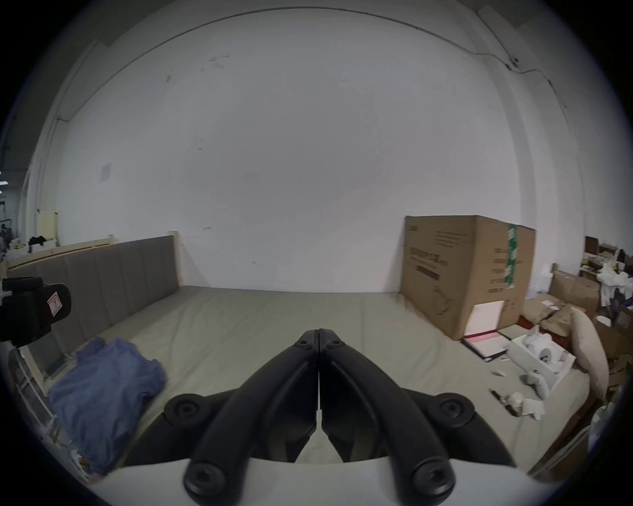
Which of the spot at [266, 324] and the spot at [364, 180] is at the greater distance from the camera? Answer: spot at [364, 180]
At what distance from the camera does the spot at [316, 154] appear (metres)? Just the number. Answer: 1.03
Roughly how far is the spot at [383, 132] from the spot at [266, 324] in the actual scene (metres)? Just the number. Answer: 1.27
Looking at this photo, what's the depth of the spot at [249, 317] (metres)? Just the number. Answer: 0.79
Need depth of the spot at [203, 301] from the camera. (in metres) Just the number. Answer: 0.91
the depth at the spot at [374, 117] (metres)? Just the number. Answer: 0.98
